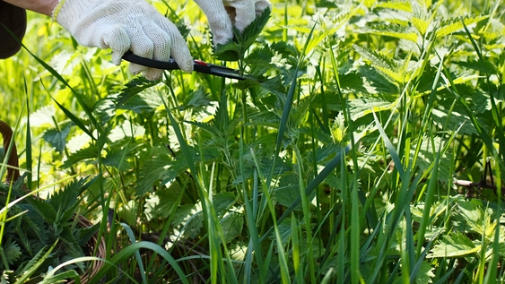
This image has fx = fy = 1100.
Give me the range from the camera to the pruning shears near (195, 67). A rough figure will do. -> 150 cm
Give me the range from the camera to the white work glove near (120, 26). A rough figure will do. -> 144 cm
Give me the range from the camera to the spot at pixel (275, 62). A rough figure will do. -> 150 cm
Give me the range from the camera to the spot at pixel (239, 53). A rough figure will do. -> 148 cm
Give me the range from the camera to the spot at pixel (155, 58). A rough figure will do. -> 146 cm
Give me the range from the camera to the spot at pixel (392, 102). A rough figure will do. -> 154 cm
